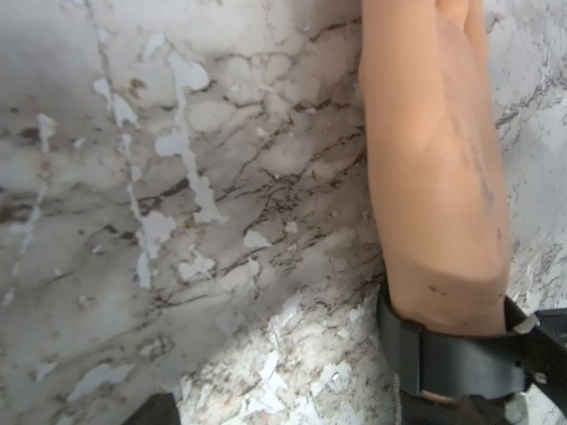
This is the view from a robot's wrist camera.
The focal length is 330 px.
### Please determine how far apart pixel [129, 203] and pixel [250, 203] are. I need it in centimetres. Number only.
3.4

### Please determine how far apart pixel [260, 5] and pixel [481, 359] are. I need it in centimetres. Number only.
12.6

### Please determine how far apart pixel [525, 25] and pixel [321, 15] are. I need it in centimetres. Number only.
14.8

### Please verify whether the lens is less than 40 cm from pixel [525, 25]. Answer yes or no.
Yes.

